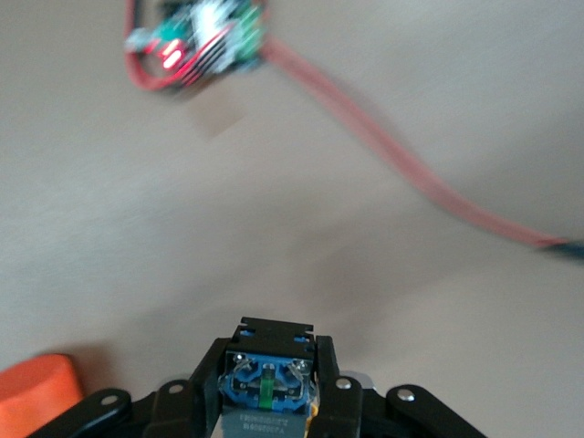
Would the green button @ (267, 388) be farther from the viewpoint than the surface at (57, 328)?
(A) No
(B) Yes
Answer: A
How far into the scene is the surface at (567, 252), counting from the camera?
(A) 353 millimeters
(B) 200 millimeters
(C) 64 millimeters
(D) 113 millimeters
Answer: B
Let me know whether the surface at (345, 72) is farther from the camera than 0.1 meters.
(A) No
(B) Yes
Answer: B
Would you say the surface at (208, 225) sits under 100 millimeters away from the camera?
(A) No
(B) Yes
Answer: A
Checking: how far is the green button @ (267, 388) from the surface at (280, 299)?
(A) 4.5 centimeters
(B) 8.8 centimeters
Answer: B
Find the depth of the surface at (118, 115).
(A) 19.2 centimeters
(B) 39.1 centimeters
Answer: A
